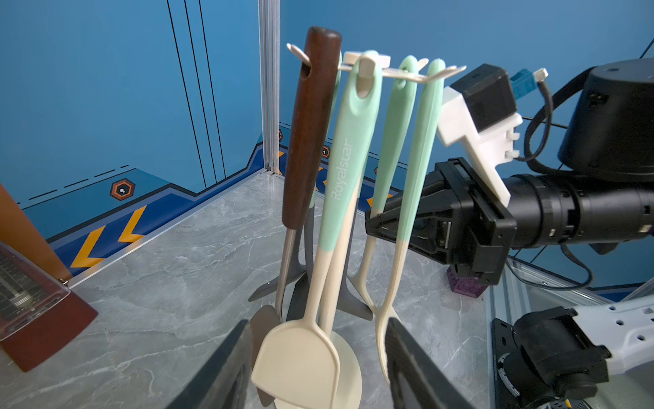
Along the line the hand is pointing, how far ahead of the fingertips does the dark wooden-handled utensil at (311, 123) lie in centimetres? Round it. ~7 centimetres
Estimate the gripper-frame move that brings the fingertips to the spatula at (341, 177). Use centimetres. Round it. 1 centimetre right; 4 centimetres up; 6 centimetres forward
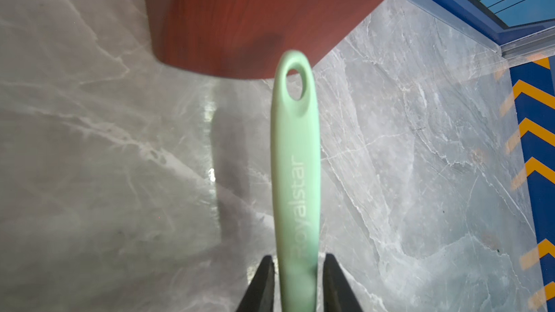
Along the line the hand is pointing, how far ahead of the fingertips does the brown metronome at (247, 8) lie in centimetres? Round it. ~3 centimetres
